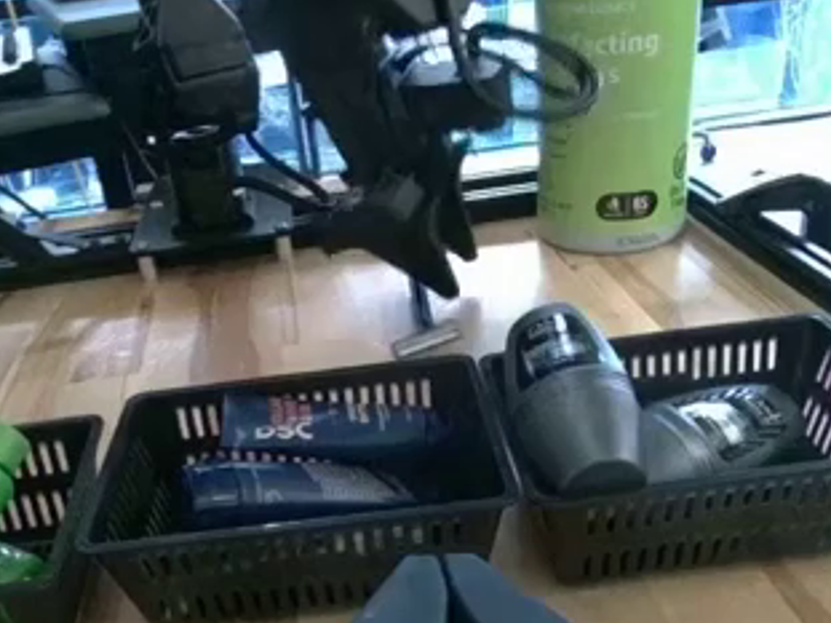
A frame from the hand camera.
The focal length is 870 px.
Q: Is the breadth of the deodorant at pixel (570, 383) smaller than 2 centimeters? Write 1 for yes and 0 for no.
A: 0
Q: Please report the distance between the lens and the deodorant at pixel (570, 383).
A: The depth is 303 millimeters.
